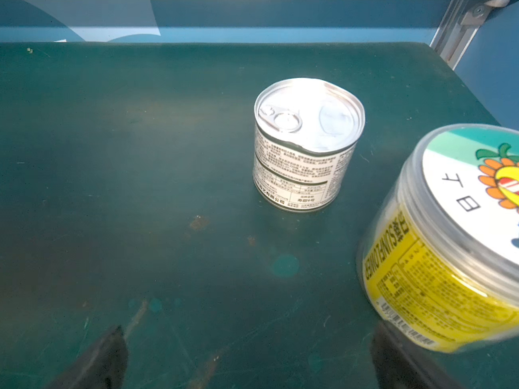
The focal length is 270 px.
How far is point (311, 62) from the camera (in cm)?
35.9
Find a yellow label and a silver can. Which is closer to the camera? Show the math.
Yellow label: pixel (432, 304), depth: about 13.8 cm
Silver can: pixel (310, 116), depth: about 19.3 cm
Compare the depths: 13.8 < 19.3
Closer to the camera: yellow label
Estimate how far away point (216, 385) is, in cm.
15.3
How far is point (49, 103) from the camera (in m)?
0.30
